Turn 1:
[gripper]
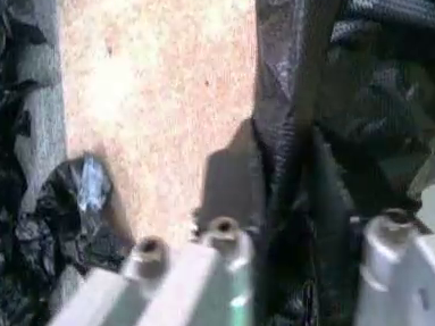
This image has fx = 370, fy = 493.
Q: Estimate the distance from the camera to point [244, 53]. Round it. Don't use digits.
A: forty-seven centimetres
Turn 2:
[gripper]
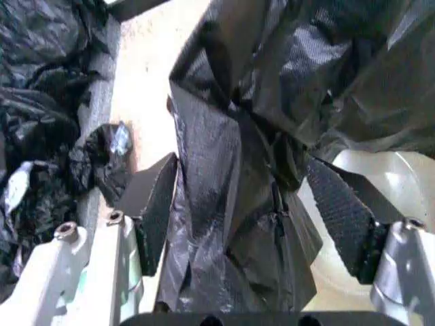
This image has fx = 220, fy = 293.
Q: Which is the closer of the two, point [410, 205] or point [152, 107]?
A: point [410, 205]
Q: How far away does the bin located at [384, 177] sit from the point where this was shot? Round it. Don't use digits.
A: thirty-three centimetres
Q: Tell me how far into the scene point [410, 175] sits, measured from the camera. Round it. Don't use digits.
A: thirty-two centimetres
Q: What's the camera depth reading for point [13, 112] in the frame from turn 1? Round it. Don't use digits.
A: seventy-one centimetres
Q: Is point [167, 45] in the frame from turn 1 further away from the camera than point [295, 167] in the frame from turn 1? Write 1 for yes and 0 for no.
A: 1
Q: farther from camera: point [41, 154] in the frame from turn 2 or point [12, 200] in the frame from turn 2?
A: point [41, 154] in the frame from turn 2
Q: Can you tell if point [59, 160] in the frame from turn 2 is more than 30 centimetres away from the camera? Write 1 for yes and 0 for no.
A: 1
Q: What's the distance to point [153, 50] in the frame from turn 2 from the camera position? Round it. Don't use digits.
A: sixty centimetres
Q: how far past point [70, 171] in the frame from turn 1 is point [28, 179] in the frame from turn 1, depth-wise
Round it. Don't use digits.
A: thirteen centimetres
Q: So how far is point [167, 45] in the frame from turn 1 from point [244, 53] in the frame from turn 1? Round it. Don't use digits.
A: thirteen centimetres
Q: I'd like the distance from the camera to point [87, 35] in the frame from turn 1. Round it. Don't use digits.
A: sixty-three centimetres
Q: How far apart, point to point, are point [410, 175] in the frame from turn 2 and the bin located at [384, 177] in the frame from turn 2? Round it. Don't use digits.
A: three centimetres
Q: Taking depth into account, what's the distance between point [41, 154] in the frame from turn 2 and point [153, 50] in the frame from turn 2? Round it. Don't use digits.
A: thirty-seven centimetres
